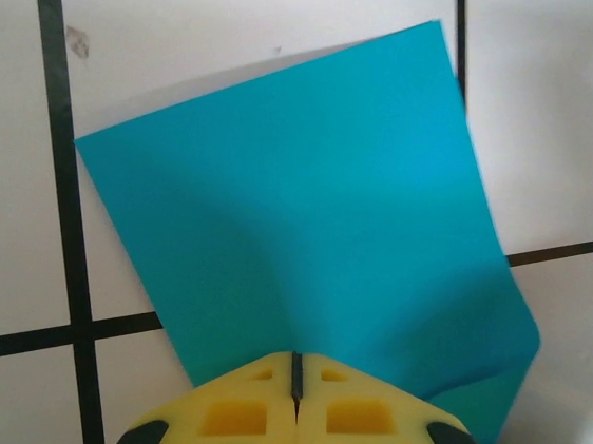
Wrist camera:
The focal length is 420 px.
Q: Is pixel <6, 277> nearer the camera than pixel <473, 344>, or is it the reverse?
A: pixel <6, 277>
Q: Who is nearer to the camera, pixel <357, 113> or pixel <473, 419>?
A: pixel <357, 113>
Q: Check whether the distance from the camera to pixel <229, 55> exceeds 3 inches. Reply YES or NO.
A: YES
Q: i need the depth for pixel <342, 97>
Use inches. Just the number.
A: 4.0
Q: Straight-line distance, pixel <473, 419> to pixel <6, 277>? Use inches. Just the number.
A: 5.1
